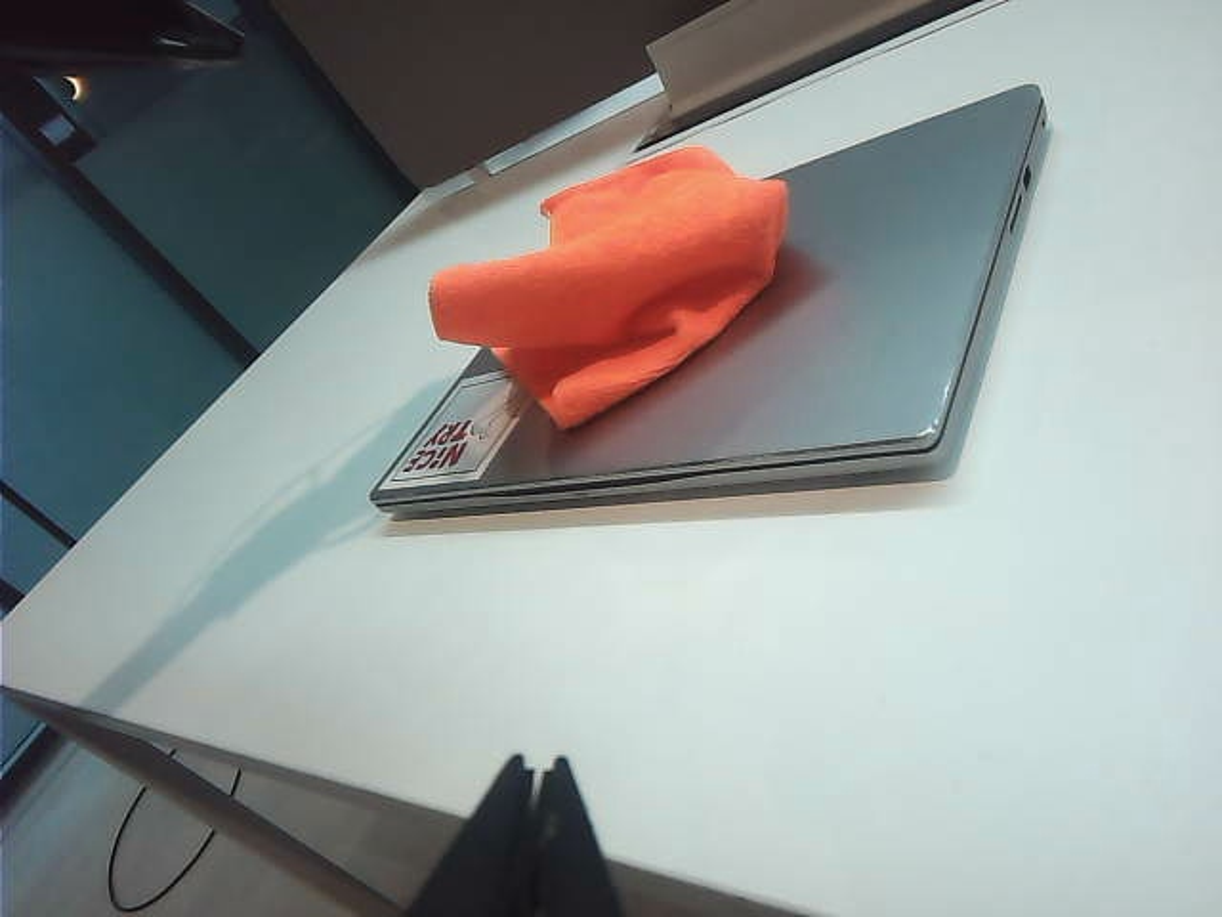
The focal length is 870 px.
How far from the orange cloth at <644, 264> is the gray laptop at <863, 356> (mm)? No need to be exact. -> ~106 mm
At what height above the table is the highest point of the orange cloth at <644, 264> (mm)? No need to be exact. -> ~94 mm
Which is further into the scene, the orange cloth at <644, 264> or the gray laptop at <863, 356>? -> The orange cloth
